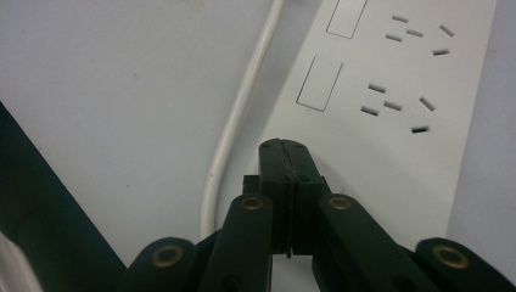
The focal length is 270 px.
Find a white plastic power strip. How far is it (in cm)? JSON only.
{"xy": [375, 104], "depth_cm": 12.4}
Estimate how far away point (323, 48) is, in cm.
13.6
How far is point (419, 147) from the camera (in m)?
0.117
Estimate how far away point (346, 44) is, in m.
0.135
